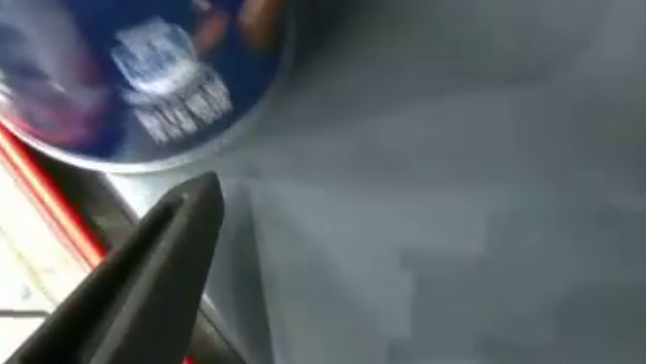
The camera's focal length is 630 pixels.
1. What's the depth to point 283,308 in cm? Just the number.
13.0
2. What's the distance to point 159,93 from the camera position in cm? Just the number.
10.7
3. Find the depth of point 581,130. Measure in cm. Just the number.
14.5
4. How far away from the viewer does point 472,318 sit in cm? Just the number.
13.0
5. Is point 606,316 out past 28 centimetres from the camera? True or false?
False.
